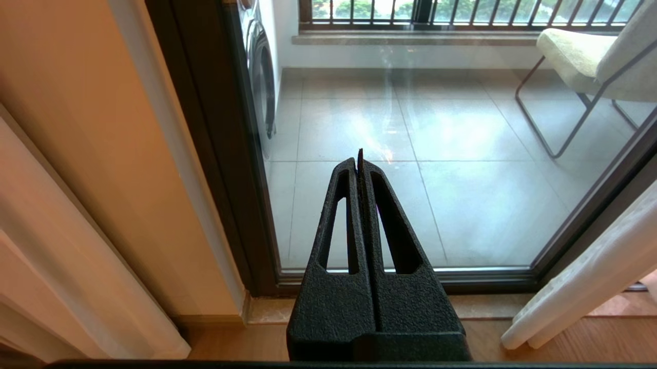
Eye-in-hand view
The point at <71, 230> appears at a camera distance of 50.0 cm.
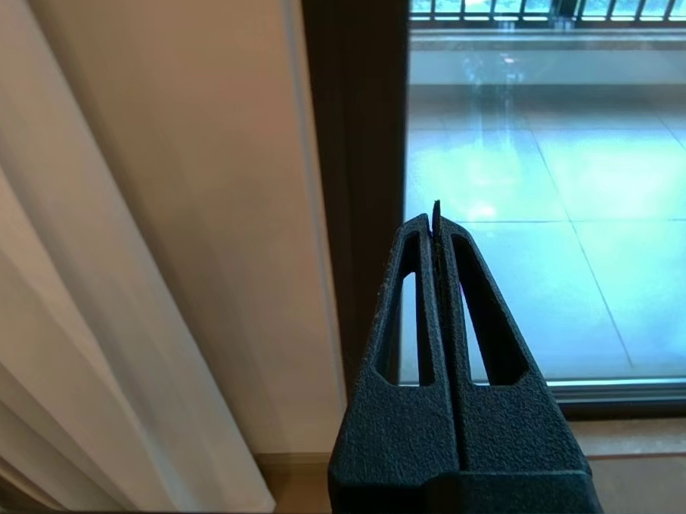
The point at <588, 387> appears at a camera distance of 104.7 cm.
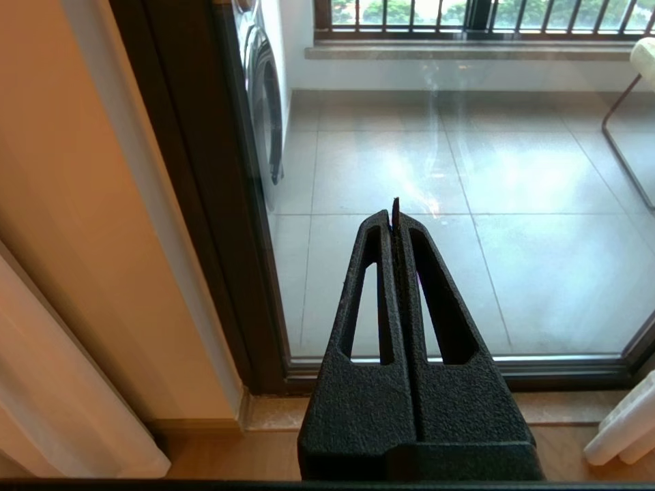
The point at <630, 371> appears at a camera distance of 104.9 cm.
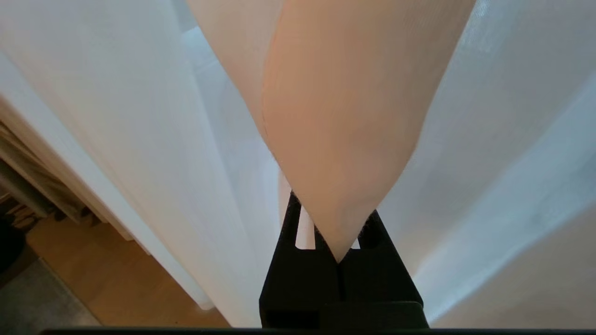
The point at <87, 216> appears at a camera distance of 142.1 cm.
